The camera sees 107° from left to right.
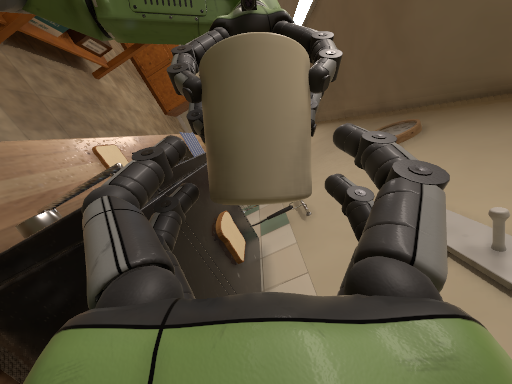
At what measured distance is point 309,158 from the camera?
0.414 feet

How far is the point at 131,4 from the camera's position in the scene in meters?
0.240

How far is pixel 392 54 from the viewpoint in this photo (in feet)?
4.530

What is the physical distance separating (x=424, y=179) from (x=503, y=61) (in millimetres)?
1440

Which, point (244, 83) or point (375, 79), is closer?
point (244, 83)

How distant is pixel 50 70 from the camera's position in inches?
66.96

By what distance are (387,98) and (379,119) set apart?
21.8cm

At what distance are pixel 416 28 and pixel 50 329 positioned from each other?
1.899 metres

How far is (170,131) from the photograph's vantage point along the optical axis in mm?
3496

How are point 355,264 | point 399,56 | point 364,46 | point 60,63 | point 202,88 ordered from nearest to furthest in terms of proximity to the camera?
1. point 355,264
2. point 202,88
3. point 399,56
4. point 364,46
5. point 60,63

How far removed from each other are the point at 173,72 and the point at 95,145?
649 mm

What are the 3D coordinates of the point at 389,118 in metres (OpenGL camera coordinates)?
(1.034, 0.569, -1.478)

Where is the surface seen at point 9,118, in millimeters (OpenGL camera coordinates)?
(-1598, 477, -1238)

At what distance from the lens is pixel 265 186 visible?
109 millimetres

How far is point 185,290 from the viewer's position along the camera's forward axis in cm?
8.2

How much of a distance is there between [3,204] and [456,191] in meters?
1.034

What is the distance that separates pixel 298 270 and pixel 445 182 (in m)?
0.549

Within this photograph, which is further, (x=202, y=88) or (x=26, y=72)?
(x=26, y=72)

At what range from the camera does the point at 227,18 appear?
7.09 inches

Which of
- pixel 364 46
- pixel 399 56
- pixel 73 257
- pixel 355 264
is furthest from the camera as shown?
pixel 364 46

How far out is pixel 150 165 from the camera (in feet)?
0.308

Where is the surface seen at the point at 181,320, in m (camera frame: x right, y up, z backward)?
(-0.013, -0.022, -0.033)

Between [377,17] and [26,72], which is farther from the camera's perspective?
[26,72]
